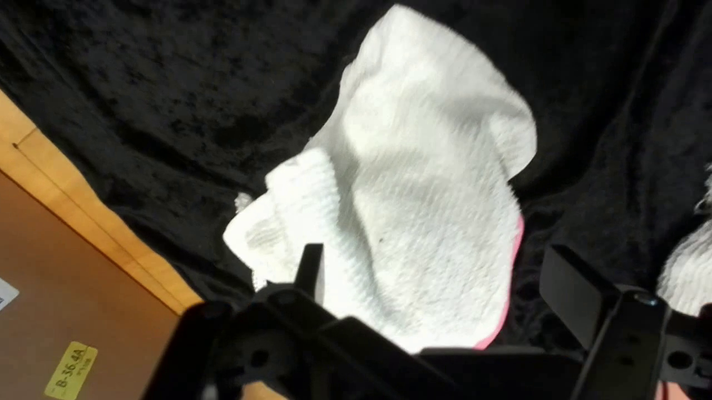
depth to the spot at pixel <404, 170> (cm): 25
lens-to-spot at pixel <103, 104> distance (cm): 33
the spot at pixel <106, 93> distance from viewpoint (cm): 33
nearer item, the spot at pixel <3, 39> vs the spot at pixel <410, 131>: spot at pixel <410, 131>
